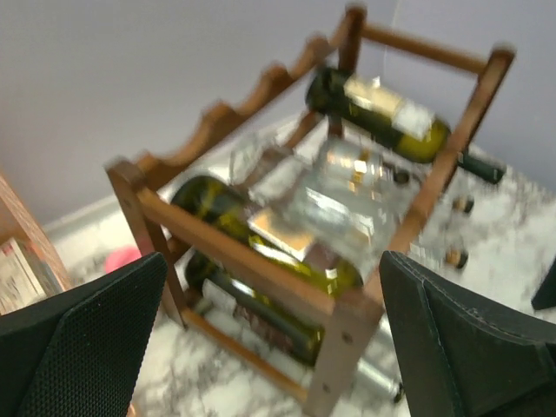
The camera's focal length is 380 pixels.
> distance from camera to the point at <453, 335>? Reply in plain English.
8.6 centimeters.
> Need depth of the point at <548, 296> from the camera. Reply in plain English.
It's roughly 35.1 centimeters from the lens.
> What's the camera depth reading for the point at <496, 315>? Reply in plain English.
Depth: 8.1 centimeters.
> Judge whether the point at <201, 190> lies more than 80 centimeters away from the camera.
no
> How far off is the point at <469, 203> from whoever took this picture? Reply in plain English.
I'd estimate 57.5 centimeters.
> Between the point at <254, 371> and the point at <119, 155>, which is further from where the shot was taken? Reply in plain English.
The point at <119, 155>.
> Straight-line distance, the point at <201, 190> to the point at <453, 335>? Reply in plain English.
Approximately 32.4 centimeters.
